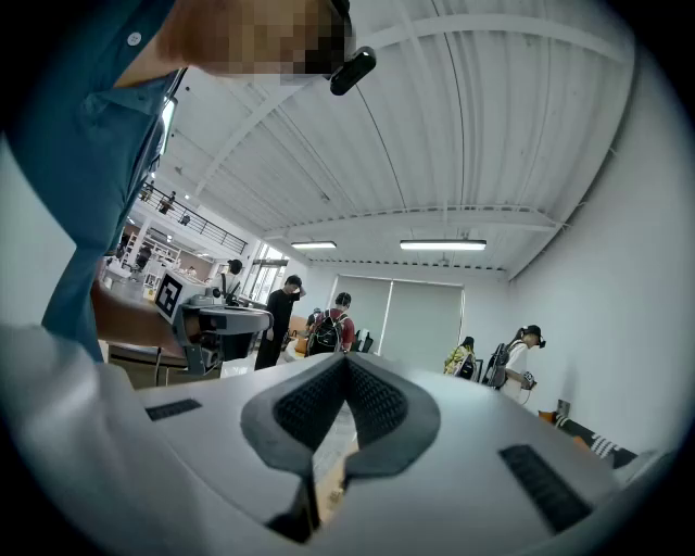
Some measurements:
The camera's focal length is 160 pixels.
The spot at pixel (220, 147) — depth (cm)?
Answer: About 145.7cm.
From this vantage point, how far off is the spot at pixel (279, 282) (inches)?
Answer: Approximately 201.0in.
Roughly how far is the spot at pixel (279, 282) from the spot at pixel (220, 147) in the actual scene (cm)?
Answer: It's about 415.6cm.
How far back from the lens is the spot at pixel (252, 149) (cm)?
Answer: That's 152.1cm.
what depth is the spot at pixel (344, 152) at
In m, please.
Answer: Roughly 1.459m from the viewpoint.
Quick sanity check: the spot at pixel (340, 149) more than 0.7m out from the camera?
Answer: yes
